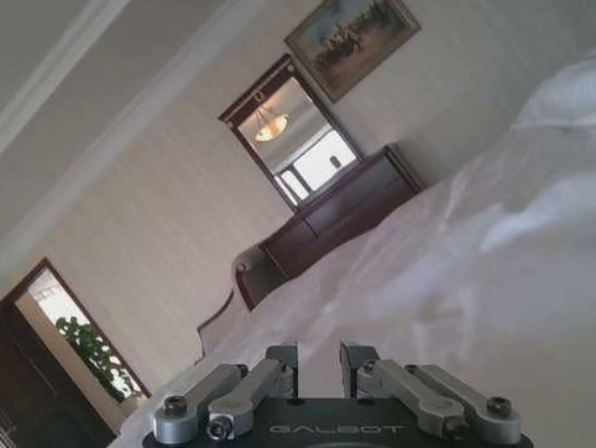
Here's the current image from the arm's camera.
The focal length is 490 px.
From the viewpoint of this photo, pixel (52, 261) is 457.9 centimeters away.
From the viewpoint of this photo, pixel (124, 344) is 452.7 centimeters away.
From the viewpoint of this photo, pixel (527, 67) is 322.1 centimeters away.
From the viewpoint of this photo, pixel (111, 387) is 521.9 centimeters away.
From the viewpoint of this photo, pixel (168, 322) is 434.8 centimeters away.
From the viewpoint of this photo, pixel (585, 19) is 308.4 centimeters away.
